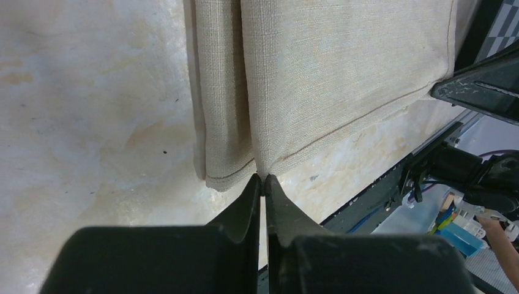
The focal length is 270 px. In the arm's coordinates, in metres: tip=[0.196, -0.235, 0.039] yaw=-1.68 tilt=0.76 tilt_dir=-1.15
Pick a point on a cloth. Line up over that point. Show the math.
Cloth: at (316, 67)
Going straight down, the gripper lands at: (243, 165)
Gap right in the picture ≈ 0.056 m
Gap up in the picture ≈ 0.052 m
Picture right, in the arm's axes = (cos(yaw), sin(yaw)) = (cos(-1.68), sin(-1.68)) = (-0.109, -0.994)
Picture up, in the arm's axes = (-sin(yaw), cos(yaw)) = (0.994, -0.109)
Move = gap right * picture right + gap up * picture up = 0.056 * (-0.109, -0.994) + 0.052 * (0.994, -0.109) = (0.046, -0.061) m
New position = tip + move = (0.196, -0.235) + (0.046, -0.061) = (0.242, -0.296) m
Distance to move = sqrt(0.046^2 + (-0.061)^2) = 0.076 m
Lined up before the move (within 0.02 m)? 0.076 >= 0.02, so no
